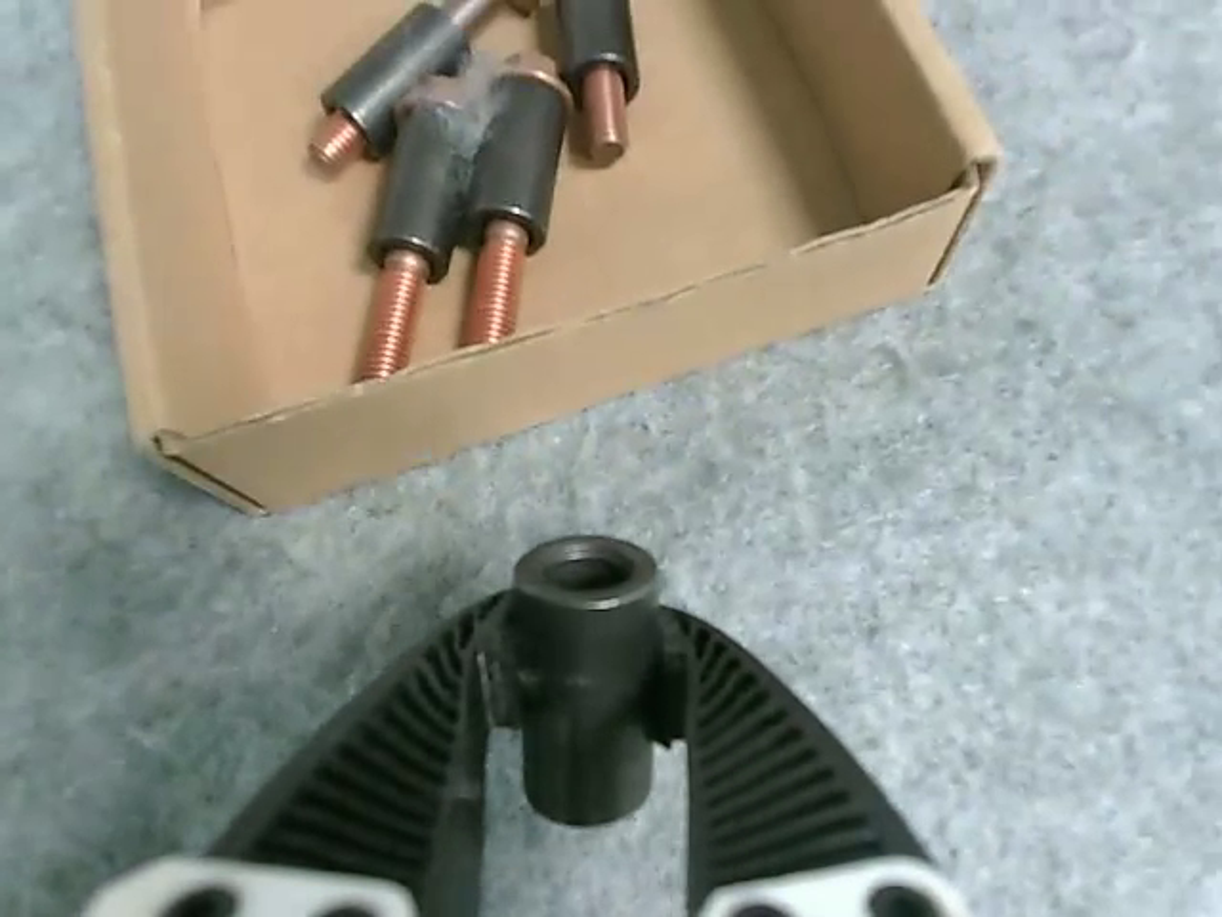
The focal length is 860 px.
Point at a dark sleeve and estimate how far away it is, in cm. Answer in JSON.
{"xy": [583, 717], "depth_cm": 11.3}
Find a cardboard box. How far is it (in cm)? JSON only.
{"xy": [575, 383], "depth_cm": 16.6}
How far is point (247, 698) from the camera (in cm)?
16.2
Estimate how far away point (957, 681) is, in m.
0.152
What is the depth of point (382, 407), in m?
0.150
